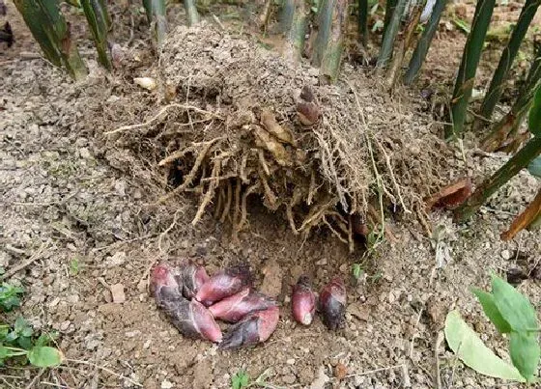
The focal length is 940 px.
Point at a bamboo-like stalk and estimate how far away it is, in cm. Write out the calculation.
Position in the image: (404, 46)
Endpoints: (387, 89), (419, 3)
Apparent span = √((419 − 387)² + (89 − 3)²) = 92 px
True span ≈ 11.3 cm
Depth = focal length × true span / apparent span = 940 × 11.3 / 92 = 115.5 cm
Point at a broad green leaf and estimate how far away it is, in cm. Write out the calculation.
Position in the image: (475, 350)
Endpoints: (445, 322), (523, 381)
Apparent span = √((523 − 445)² + (381 − 322)²) = 98 px
True span ≈ 10.7 cm
Depth = focal length × true span / apparent span = 940 × 10.7 / 98 = 102.6 cm
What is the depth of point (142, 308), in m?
1.040
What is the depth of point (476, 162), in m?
1.169
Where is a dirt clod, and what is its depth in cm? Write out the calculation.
Position in the image: (271, 279)
Endpoints: (271, 296), (272, 259)
Apparent span = √((272 − 271)² + (296 − 259)²) = 37 px
True span ≈ 4.4 cm
Depth = focal length × true span / apparent span = 940 × 4.4 / 37 = 111.8 cm
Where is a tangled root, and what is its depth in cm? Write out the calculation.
Position in the image: (286, 139)
Endpoints: (109, 133), (442, 180)
Apparent span = √((442 − 109)² + (180 − 133)²) = 336 px
True span ≈ 37.9 cm
Depth = focal length × true span / apparent span = 940 × 37.9 / 336 = 106.0 cm
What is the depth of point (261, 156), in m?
1.024
